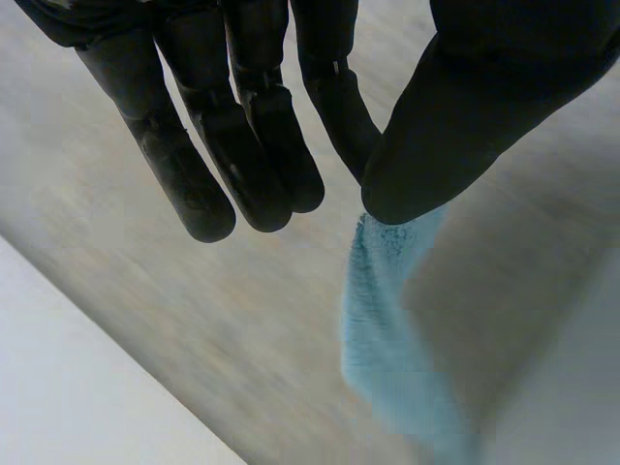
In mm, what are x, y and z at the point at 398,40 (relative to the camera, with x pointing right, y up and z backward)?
(149, 333, -643)

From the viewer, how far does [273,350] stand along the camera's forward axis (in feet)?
1.88

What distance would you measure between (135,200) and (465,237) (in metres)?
0.53

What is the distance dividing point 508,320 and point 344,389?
0.27 meters

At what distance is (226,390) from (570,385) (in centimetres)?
46.1

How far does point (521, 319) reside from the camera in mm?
571

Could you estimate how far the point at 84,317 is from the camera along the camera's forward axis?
1.833ft

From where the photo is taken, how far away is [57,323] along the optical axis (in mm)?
553

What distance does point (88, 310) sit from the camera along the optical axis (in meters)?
0.58

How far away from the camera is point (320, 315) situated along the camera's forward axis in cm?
57.8

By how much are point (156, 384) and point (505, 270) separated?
0.55 meters

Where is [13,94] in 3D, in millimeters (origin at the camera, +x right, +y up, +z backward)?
(-500, 238, -633)

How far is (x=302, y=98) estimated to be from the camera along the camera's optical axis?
626 millimetres

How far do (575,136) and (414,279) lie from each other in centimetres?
35.8

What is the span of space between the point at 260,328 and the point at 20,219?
0.42 meters

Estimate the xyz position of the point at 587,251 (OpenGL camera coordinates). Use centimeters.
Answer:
(42.9, -2.4, -58.5)

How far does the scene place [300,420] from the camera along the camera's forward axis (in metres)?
0.56

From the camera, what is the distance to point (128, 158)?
0.62 meters
